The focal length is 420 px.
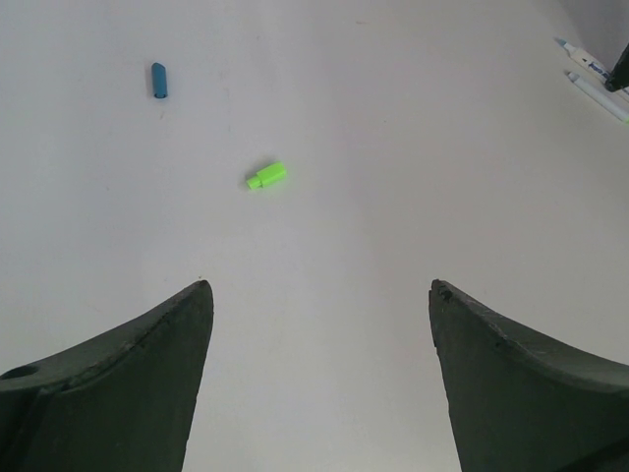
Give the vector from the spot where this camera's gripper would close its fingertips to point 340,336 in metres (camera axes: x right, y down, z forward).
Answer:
(0.020, 0.067, 0.206)

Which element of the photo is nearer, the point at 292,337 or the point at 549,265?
the point at 292,337

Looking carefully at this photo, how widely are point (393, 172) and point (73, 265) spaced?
0.949 feet

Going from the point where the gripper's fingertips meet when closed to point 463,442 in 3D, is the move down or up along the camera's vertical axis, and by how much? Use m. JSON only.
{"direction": "down", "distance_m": 0.037}

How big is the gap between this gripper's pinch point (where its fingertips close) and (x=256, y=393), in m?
0.22

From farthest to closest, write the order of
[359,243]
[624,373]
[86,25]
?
[86,25], [359,243], [624,373]

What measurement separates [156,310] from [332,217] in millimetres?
274

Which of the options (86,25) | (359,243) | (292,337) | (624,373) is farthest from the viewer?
(86,25)

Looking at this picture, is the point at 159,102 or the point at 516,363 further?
the point at 159,102

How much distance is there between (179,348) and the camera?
4.49 inches

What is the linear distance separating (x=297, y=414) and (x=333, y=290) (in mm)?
104

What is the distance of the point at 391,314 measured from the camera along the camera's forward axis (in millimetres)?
363

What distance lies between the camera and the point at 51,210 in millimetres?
361

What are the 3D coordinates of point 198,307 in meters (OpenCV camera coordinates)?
(-0.036, 0.022, 0.131)

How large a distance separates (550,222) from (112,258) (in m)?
0.40

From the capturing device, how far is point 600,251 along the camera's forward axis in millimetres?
394

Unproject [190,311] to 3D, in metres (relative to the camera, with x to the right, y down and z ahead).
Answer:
(-0.036, 0.022, 0.123)

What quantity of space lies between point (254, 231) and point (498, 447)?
0.30m

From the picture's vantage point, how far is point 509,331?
9.5 centimetres

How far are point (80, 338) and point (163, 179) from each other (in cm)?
14.7

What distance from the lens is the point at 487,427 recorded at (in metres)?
0.10

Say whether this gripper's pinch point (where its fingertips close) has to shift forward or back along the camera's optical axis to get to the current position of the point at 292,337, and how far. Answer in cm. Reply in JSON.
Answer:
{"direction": "forward", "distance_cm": 20.3}

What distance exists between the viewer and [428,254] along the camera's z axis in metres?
0.38

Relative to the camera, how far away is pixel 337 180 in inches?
15.31

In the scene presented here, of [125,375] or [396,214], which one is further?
[396,214]

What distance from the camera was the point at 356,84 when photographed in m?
0.41

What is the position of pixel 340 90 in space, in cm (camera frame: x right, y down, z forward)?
(2.6, -14.2, 41.2)
